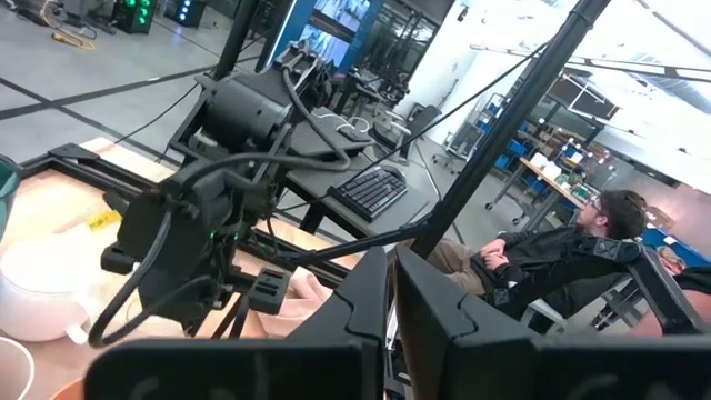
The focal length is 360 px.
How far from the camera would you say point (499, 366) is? Roughly 4.3 cm from the viewpoint.
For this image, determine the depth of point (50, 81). About 259.9 cm from the camera.
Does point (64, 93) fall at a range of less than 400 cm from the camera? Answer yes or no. Yes
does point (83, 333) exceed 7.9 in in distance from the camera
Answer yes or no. Yes
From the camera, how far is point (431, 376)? Depth: 7.0 cm.
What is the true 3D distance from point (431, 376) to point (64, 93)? The distance is about 336.4 cm.
